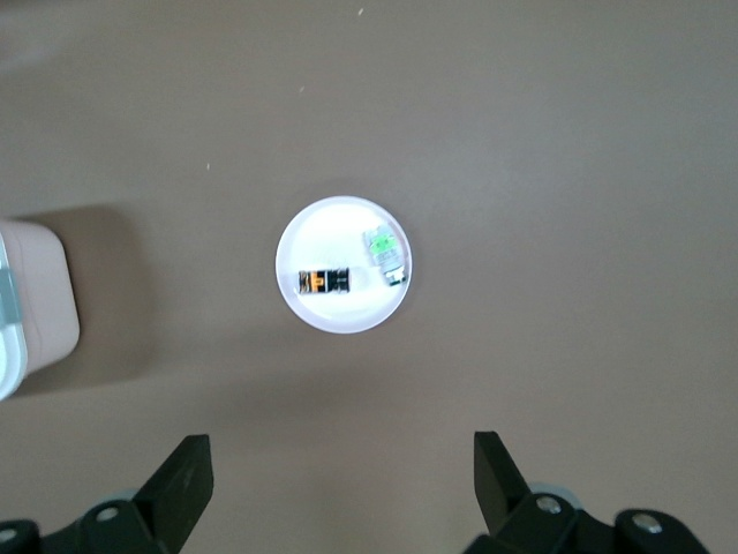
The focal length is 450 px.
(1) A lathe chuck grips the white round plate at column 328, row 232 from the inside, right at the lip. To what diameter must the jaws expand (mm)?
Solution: 173 mm
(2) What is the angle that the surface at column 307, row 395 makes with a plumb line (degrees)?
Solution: 90 degrees
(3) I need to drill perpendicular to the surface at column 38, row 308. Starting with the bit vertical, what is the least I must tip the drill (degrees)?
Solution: 80 degrees
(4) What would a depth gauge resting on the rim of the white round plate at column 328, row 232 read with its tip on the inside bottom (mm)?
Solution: 14 mm
